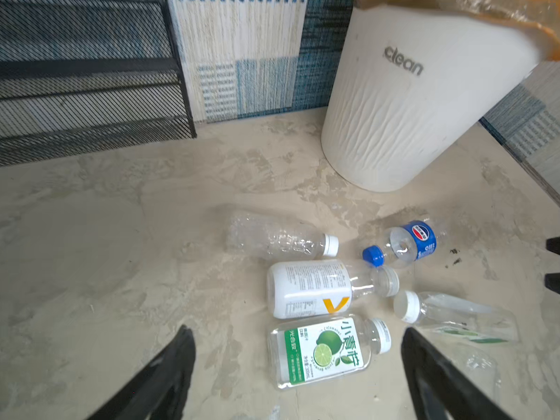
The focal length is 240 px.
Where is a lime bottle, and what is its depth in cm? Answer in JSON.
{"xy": [322, 347], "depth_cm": 29.0}
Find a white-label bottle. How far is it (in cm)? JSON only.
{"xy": [317, 287], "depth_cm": 29.6}
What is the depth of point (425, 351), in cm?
8.0
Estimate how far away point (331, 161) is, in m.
0.47
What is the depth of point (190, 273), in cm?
34.0
